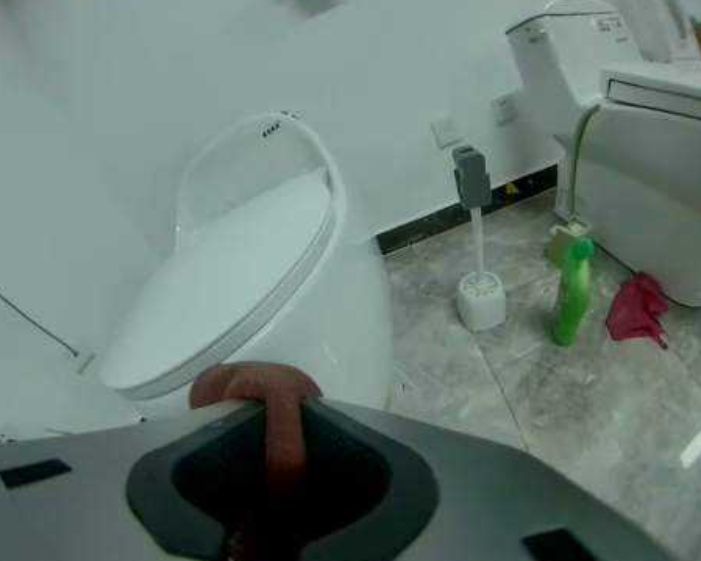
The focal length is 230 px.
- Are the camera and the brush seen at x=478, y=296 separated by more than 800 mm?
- No.
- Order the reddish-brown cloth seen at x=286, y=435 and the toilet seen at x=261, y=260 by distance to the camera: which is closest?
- The reddish-brown cloth.
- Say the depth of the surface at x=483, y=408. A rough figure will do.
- 42 cm.
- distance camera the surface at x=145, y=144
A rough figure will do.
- 60 cm.
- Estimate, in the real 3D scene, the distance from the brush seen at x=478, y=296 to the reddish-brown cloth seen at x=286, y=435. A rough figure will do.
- 53 cm.
